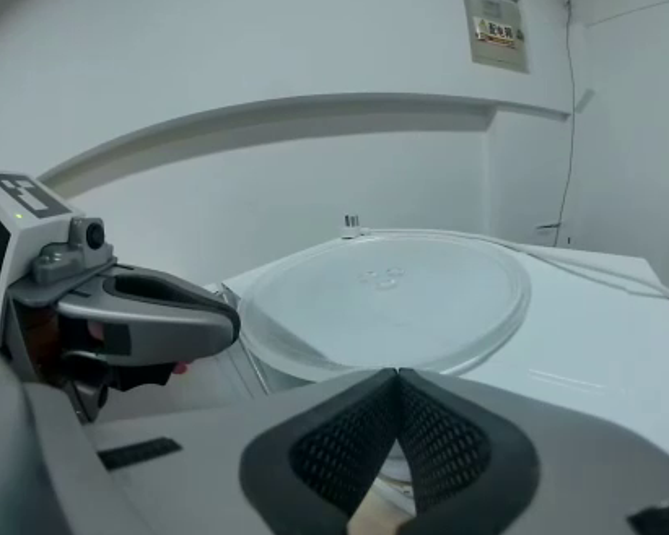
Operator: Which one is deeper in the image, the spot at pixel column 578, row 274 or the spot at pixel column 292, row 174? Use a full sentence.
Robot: Between the spot at pixel column 292, row 174 and the spot at pixel column 578, row 274, the greater distance from the camera belongs to the spot at pixel column 292, row 174.
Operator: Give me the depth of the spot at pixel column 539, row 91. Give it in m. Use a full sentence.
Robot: The spot at pixel column 539, row 91 sits 0.898 metres from the camera.
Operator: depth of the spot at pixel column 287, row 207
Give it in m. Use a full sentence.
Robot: The spot at pixel column 287, row 207 is at a depth of 1.180 metres.
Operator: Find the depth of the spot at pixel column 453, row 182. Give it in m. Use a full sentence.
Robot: The image puts the spot at pixel column 453, row 182 at a depth of 1.207 metres.
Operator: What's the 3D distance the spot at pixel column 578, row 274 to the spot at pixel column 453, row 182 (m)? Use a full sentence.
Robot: The vector from the spot at pixel column 578, row 274 to the spot at pixel column 453, row 182 has a length of 1.238 metres.
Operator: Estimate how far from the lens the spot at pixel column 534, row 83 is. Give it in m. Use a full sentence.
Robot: Relative to the camera, the spot at pixel column 534, row 83 sits at a depth of 0.882 metres.
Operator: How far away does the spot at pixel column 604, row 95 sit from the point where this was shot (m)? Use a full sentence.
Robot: The distance from the camera to the spot at pixel column 604, row 95 comes out to 0.666 metres.
